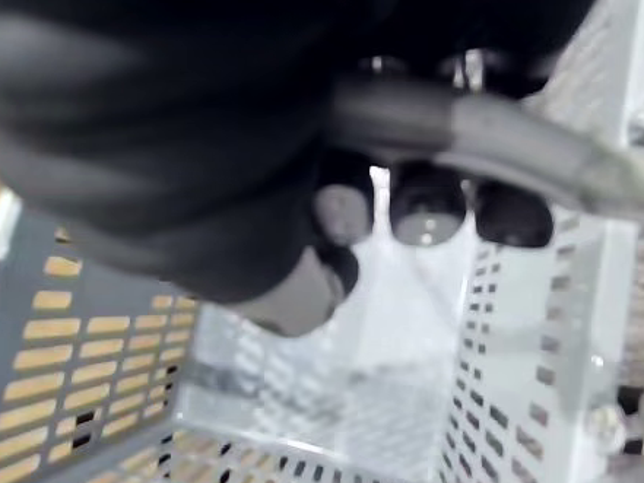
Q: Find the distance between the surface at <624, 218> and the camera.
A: 7.1 cm
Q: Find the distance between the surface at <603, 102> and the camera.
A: 17.2 cm
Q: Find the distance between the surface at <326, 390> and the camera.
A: 36.1 cm
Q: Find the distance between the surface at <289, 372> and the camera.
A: 36.7 cm
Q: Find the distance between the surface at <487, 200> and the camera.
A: 9.2 cm
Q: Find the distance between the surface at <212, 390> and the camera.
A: 37.2 cm
